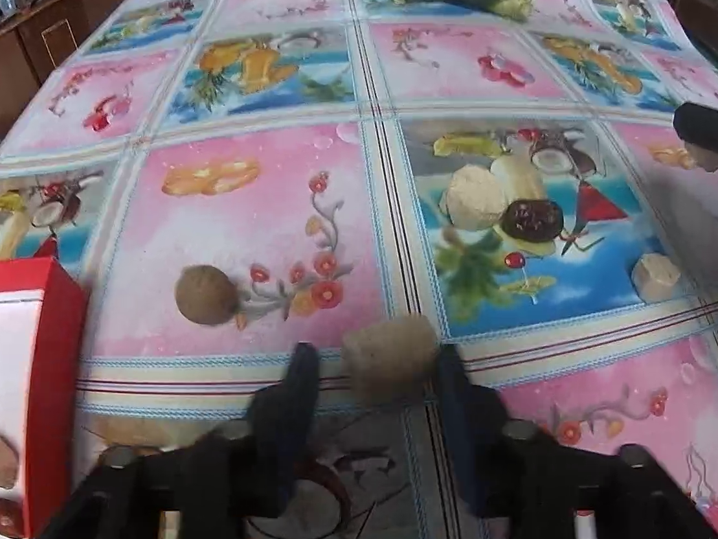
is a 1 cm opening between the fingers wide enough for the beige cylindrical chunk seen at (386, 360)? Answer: no
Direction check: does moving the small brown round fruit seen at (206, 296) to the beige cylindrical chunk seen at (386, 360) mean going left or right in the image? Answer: right
